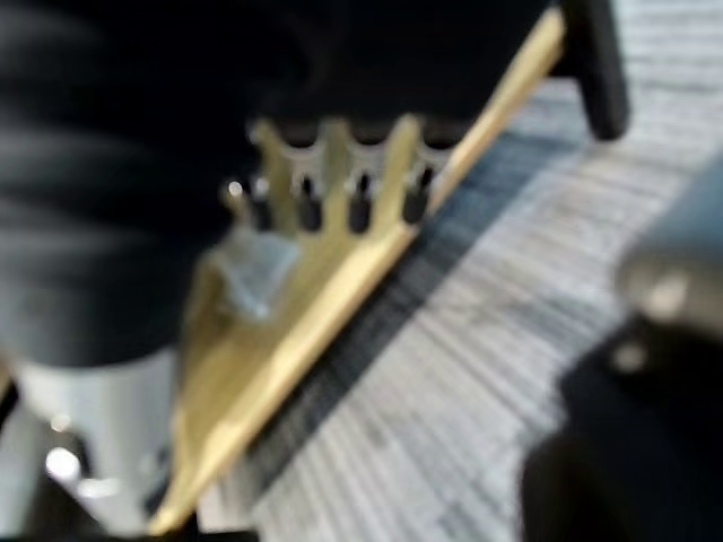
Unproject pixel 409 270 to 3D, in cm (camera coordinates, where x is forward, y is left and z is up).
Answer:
(42.7, -7.8, 2.2)

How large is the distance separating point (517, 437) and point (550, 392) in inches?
1.70

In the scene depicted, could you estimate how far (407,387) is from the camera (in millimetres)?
368

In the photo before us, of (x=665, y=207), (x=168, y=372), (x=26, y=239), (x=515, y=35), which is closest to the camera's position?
(x=515, y=35)

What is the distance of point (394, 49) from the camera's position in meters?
0.066

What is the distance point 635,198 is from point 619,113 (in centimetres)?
7.7

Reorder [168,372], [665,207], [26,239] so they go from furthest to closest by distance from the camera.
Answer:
1. [665,207]
2. [168,372]
3. [26,239]

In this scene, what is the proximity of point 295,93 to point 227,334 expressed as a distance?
0.398 m

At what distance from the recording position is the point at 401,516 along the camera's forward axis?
1.082 feet

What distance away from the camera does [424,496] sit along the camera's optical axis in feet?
1.046

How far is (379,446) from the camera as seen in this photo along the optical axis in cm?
37.1

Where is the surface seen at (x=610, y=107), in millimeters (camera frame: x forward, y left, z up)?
(302, -226, 153)

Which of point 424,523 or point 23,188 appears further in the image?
point 424,523

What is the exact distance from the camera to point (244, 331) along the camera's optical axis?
409 mm

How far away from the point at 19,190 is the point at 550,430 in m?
0.317

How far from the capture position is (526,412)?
0.279 m

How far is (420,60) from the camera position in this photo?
6.9 cm

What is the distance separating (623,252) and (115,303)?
1.110 feet

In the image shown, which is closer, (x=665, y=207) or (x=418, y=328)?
(x=665, y=207)

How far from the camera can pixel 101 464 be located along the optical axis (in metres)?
0.177

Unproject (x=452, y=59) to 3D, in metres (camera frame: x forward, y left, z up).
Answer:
(0.070, -0.021, 0.045)

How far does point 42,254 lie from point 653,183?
0.396 meters

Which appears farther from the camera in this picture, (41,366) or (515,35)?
(41,366)
